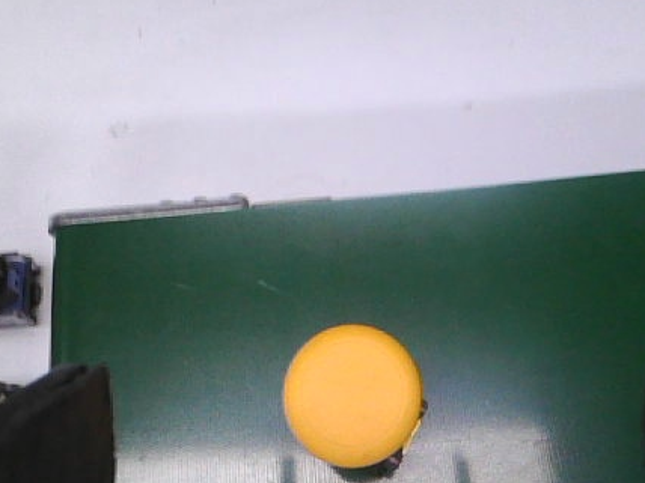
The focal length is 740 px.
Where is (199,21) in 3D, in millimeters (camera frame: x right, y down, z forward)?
(-65, -118, 402)

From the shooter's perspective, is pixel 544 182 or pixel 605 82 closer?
pixel 544 182

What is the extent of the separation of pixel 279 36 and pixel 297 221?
0.148 metres

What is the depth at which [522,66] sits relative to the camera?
0.380 m

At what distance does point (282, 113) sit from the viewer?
14.99 inches

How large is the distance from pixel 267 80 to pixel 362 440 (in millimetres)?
248

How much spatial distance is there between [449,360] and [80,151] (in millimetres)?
220

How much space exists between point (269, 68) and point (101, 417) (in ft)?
1.032

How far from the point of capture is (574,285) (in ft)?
0.901

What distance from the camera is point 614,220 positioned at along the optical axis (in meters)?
0.280

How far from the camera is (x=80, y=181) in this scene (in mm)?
376

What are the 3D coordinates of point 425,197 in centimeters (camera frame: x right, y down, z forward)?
(4.1, -1.7, 28.9)

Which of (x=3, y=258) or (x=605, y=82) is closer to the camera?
(x=3, y=258)

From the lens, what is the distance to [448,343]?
272 mm

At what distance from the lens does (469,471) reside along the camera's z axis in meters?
0.258

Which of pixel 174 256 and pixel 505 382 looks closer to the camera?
pixel 505 382

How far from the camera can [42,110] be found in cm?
39.1
